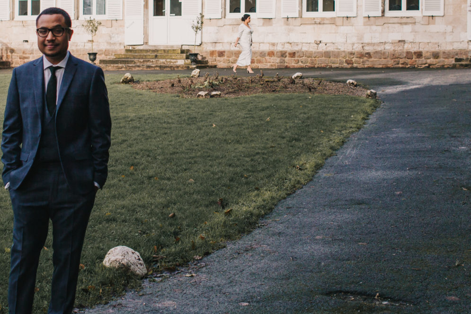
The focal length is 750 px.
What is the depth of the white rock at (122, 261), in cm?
550.0
